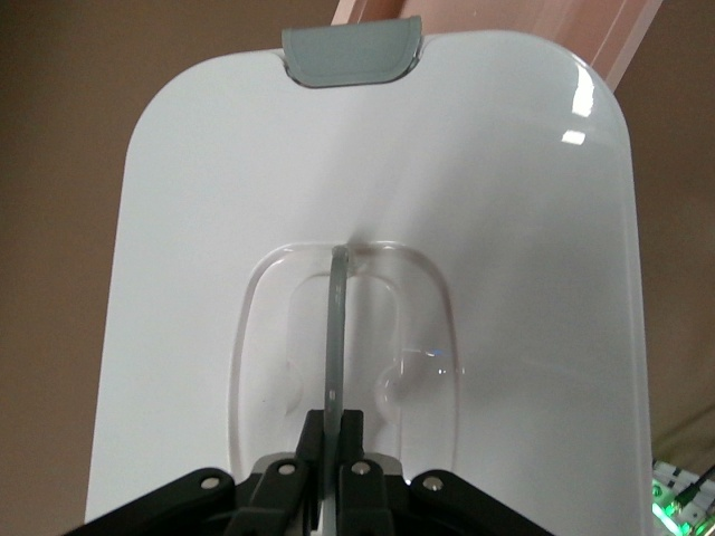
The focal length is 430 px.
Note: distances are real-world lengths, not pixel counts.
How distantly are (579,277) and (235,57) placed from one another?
17.9 cm

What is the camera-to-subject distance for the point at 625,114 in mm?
433

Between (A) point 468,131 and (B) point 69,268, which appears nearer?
(A) point 468,131

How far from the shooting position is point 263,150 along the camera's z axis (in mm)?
201

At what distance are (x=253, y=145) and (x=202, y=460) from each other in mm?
147

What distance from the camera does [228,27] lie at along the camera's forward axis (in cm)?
40.5

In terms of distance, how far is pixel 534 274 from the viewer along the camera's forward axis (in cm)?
18.0

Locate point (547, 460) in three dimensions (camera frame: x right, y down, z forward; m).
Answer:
(0.075, 0.075, 0.172)

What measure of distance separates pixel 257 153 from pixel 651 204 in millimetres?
440

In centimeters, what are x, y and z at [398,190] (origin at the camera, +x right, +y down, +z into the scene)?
(1.7, -3.7, 19.3)

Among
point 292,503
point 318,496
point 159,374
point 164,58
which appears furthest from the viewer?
point 164,58

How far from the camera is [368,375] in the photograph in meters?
0.193

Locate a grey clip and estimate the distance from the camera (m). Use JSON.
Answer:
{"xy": [351, 56], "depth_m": 0.189}

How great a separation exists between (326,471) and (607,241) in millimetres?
136

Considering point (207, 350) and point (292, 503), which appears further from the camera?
point (207, 350)

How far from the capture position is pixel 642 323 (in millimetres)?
165

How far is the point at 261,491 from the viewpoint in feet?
0.346

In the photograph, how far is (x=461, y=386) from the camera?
0.616ft
